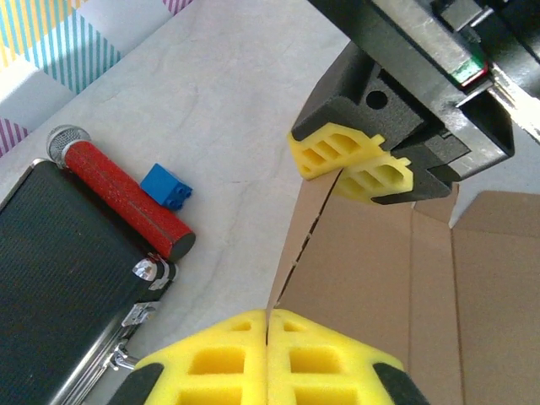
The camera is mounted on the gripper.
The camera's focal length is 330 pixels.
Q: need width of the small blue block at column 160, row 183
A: 0.032m
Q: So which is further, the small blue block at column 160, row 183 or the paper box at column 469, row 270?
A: The small blue block
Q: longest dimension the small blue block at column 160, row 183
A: 0.049m
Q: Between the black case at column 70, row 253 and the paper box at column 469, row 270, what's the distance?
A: 0.361m
